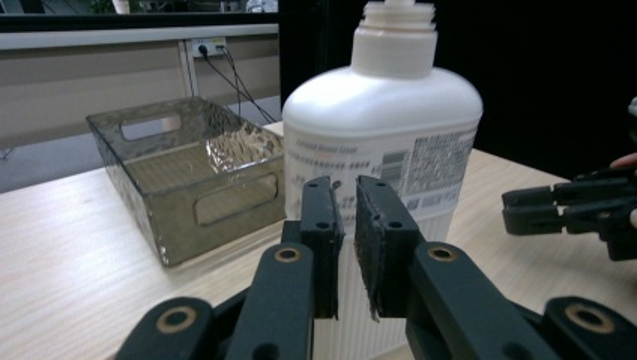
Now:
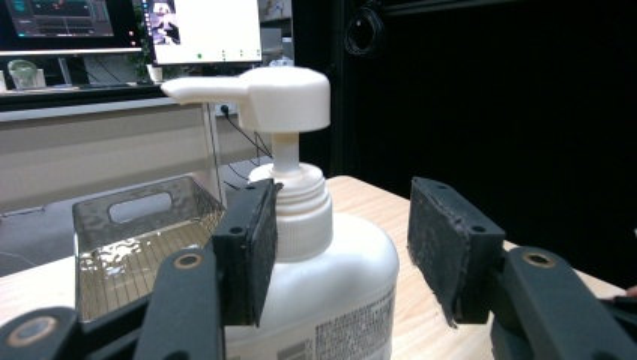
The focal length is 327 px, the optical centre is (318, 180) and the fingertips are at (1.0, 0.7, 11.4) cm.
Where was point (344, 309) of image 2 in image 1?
[439, 129]
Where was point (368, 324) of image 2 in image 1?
[453, 154]
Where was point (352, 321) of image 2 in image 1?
[442, 145]
